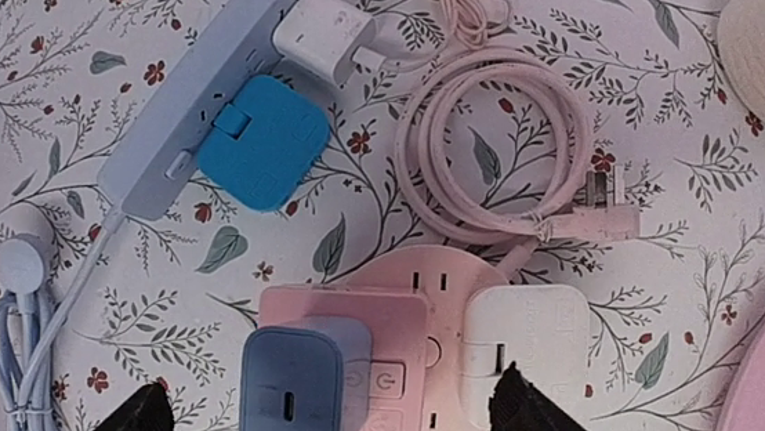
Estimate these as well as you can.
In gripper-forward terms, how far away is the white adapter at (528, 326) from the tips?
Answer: Approximately 7.3 centimetres.
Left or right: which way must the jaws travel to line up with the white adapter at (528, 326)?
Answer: Looks like right.
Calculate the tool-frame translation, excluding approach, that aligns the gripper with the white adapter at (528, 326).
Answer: Go 8.5 centimetres right and 5.1 centimetres down.
